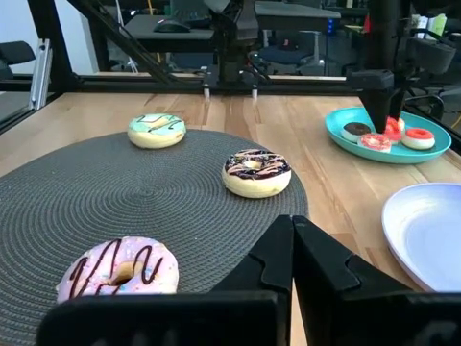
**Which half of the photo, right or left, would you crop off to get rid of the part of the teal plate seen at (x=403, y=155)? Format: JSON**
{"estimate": "right"}

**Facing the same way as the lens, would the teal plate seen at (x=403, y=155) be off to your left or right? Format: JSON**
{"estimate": "right"}

